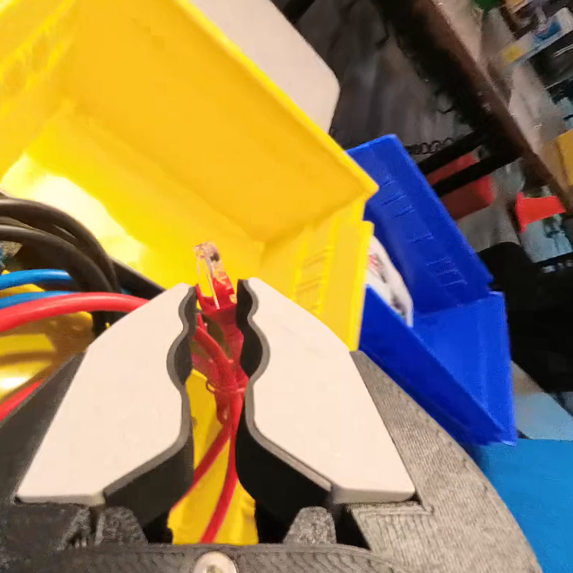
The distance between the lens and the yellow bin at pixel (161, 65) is 0.228 m.
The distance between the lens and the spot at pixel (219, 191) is 0.296 m.
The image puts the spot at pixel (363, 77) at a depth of 2.767 m.
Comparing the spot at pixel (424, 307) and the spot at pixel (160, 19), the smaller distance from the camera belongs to the spot at pixel (160, 19).
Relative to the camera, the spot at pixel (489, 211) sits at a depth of 3.632 m.
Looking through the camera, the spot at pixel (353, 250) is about 0.256 m away.
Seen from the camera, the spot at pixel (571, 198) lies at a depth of 1.927 m.
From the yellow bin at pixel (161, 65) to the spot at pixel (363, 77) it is 2.875 m.
